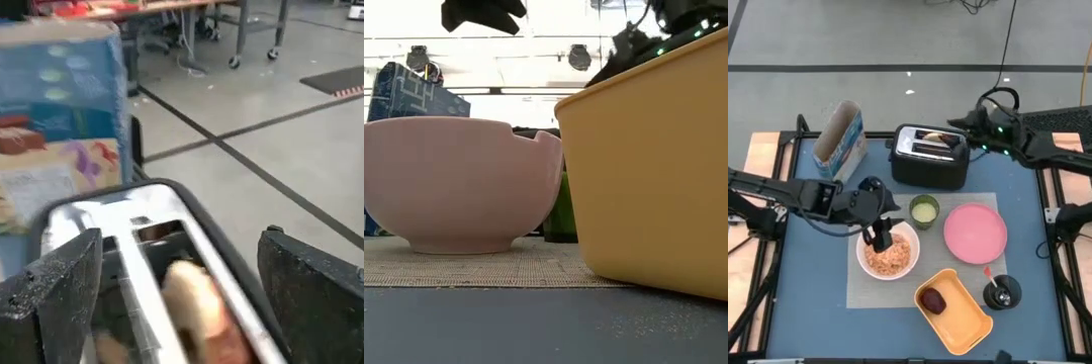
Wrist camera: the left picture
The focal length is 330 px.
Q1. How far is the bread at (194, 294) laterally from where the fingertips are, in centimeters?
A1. Looks like 1.3 centimeters right.

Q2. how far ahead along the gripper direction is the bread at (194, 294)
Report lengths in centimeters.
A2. The bread at (194, 294): 3.3 centimeters.

